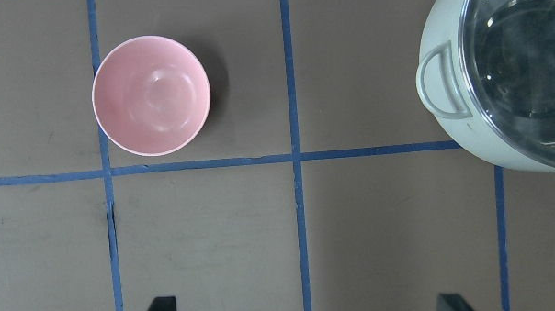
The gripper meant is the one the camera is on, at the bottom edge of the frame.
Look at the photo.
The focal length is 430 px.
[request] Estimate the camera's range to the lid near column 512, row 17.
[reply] 46.1 centimetres.
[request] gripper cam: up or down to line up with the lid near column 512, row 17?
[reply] Up.
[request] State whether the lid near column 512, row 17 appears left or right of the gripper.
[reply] Right.
